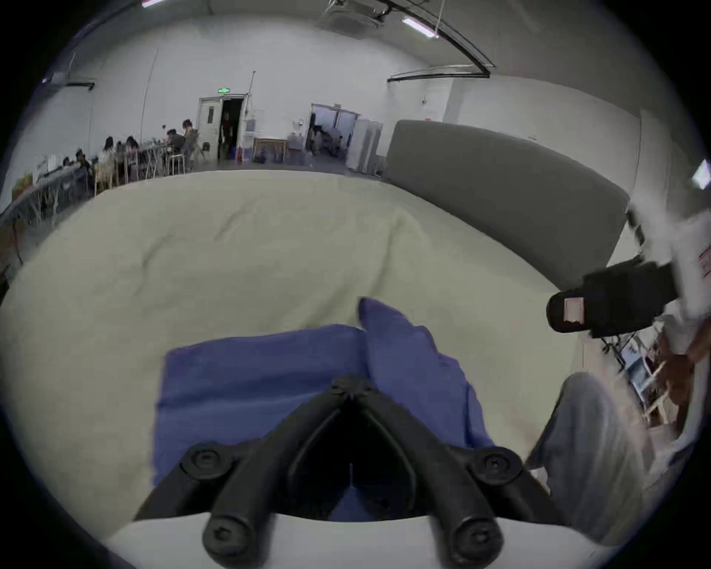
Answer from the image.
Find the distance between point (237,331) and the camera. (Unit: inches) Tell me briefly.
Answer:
Somewhere near 7.2 inches.
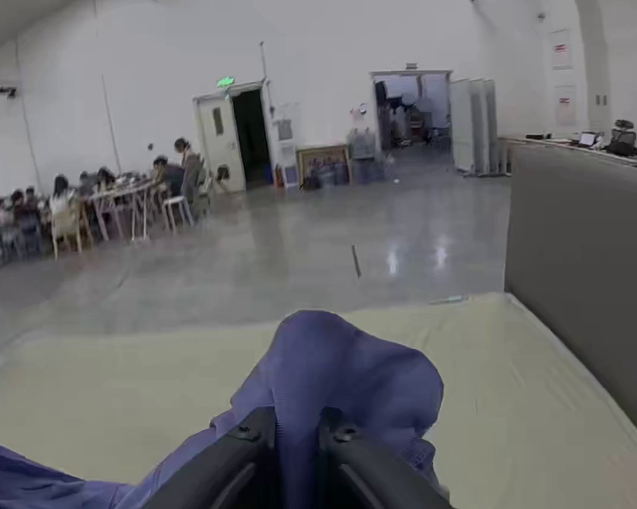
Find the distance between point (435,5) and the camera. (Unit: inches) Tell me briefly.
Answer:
Somewhere near 222.5 inches.
